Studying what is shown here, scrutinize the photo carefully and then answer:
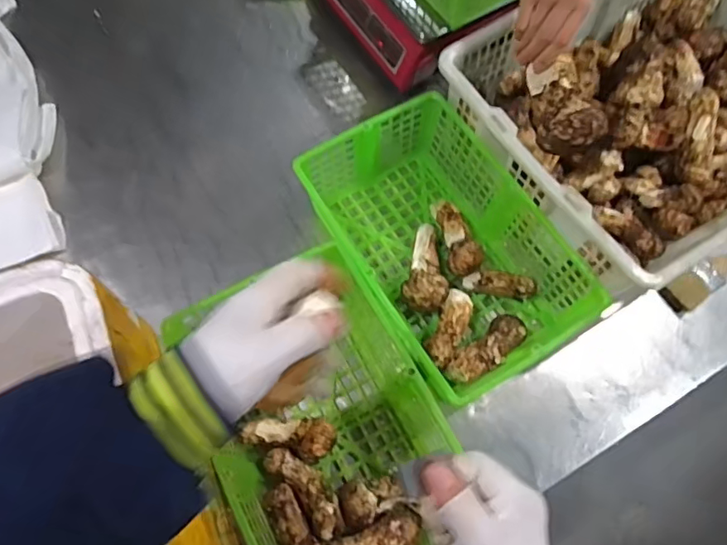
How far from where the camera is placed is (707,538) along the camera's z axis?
4.267 ft

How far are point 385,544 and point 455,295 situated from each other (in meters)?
0.281

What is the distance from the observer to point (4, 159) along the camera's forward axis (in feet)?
2.321

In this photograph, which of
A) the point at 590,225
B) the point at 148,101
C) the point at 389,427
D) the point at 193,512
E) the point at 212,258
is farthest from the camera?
the point at 148,101

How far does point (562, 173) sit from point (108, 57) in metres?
0.732

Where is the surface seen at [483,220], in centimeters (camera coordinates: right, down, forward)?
(15.9, -6.8, 70.1)

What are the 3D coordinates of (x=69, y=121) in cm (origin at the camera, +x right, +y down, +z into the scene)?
(-46.6, -24.0, 84.1)

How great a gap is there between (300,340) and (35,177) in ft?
1.969

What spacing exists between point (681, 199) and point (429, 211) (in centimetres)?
30.3

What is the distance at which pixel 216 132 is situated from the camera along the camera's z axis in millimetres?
779

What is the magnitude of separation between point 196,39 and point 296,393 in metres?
0.723

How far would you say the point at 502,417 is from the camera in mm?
617

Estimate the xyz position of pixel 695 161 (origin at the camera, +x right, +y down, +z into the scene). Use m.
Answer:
(0.395, -0.132, 0.631)

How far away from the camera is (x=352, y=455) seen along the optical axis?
0.598 meters

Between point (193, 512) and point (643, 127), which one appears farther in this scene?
point (643, 127)

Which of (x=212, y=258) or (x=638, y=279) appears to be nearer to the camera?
(x=638, y=279)

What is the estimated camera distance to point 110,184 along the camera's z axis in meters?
0.727

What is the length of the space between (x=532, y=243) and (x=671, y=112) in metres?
0.261

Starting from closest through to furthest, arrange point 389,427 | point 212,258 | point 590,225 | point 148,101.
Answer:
point 590,225, point 389,427, point 212,258, point 148,101

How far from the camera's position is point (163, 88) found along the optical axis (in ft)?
2.781

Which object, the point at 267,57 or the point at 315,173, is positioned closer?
the point at 315,173

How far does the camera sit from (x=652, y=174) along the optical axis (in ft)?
2.183

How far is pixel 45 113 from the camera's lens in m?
0.764
